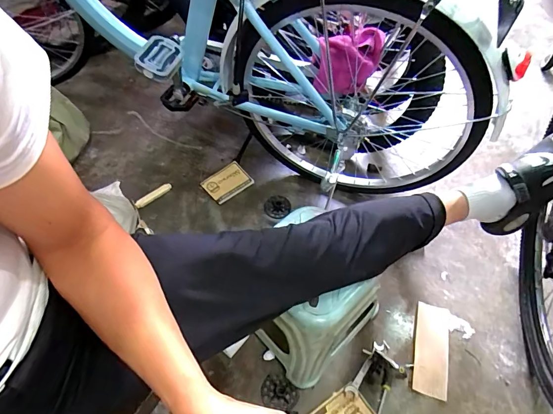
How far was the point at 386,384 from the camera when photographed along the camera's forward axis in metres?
0.734

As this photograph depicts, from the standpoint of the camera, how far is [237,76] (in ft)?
2.726

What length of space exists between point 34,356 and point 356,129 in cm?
68.4

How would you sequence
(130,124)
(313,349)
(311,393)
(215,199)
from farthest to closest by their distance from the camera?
(130,124) > (215,199) > (311,393) > (313,349)

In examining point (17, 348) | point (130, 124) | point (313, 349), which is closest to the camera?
point (17, 348)

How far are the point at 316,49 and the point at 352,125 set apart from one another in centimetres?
18.2

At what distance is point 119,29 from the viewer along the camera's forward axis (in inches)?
32.68

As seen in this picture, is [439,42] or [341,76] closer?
[439,42]

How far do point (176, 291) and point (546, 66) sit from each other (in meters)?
1.790

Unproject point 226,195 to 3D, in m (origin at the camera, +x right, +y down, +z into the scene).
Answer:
(-0.144, -0.032, 1.009)

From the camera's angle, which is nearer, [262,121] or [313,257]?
[313,257]

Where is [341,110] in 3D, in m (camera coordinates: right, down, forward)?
(0.143, -0.213, 0.780)

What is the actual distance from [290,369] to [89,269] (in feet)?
1.565

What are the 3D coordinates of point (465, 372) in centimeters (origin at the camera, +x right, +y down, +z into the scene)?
(41.4, 36.2, 77.0)

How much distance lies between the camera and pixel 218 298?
19.55 inches

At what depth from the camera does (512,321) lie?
85.9 centimetres

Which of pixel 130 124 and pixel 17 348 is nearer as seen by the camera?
pixel 17 348

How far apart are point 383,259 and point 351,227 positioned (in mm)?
89

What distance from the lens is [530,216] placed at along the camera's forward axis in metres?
0.721

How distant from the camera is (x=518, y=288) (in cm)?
91.2

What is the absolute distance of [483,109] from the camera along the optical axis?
706 millimetres

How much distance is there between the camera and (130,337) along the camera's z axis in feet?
1.171

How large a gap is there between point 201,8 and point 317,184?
55.6 cm
